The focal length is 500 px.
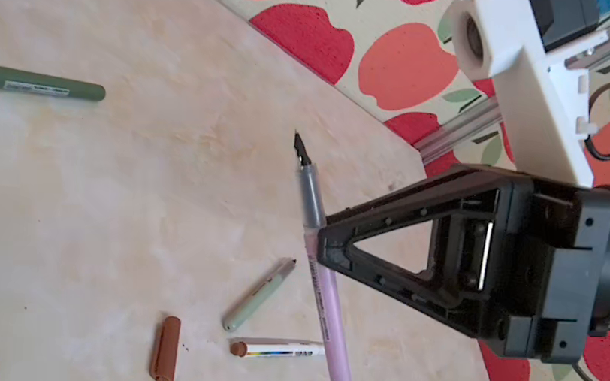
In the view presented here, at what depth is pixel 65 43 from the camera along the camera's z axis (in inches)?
14.14

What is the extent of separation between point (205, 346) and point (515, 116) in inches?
9.08

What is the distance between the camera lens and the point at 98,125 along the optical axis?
350mm

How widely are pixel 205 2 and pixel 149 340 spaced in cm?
35.7

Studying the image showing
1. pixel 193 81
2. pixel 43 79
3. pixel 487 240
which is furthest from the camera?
pixel 193 81

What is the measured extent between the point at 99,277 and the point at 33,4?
0.608ft

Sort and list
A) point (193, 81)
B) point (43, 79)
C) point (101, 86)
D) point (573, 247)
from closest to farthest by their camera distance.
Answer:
point (573, 247), point (43, 79), point (101, 86), point (193, 81)

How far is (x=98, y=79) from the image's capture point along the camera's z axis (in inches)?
14.55

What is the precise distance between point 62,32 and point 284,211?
234mm

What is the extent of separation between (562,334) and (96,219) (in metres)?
0.262

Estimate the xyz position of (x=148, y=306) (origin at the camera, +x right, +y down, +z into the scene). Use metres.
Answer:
(-0.102, 0.071, 0.314)

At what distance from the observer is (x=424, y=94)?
2.873ft

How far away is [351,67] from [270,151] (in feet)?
0.982

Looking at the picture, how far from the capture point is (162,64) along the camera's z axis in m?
0.439

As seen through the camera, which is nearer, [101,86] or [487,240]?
[487,240]

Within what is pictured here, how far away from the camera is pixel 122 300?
29.9cm

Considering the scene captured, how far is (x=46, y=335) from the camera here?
25.2 centimetres

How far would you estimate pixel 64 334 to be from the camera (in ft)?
0.855

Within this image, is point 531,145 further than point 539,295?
Yes

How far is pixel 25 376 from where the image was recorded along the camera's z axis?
23.3 centimetres

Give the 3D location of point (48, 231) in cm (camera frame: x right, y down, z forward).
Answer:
(-14.9, 2.3, 28.1)

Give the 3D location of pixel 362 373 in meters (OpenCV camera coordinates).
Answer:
(0.055, 0.169, 0.482)
